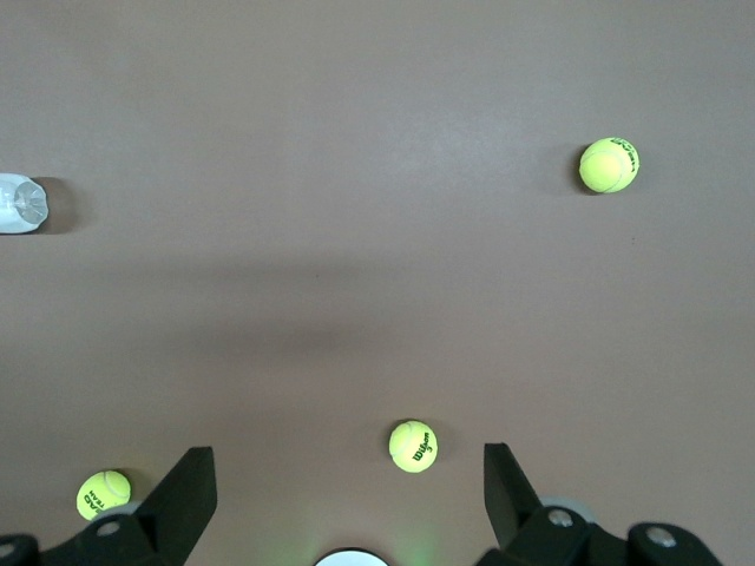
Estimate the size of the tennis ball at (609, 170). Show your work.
Real size ≈ 6.5 cm
Endpoints: (609, 138), (609, 192)
Apparent size = 192 − 138 = 54 px
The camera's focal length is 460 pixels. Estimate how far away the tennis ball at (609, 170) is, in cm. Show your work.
Depth = focal length × real size ÷ apparent size = 460 × 6.5 ÷ 54 = 55.4 cm
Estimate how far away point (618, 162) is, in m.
0.543
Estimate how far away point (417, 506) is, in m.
0.707
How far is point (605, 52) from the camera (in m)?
0.569
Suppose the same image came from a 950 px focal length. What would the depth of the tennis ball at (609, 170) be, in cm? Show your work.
Depth = focal length × real size ÷ apparent size = 950 × 6.5 ÷ 54 = 114.4 cm
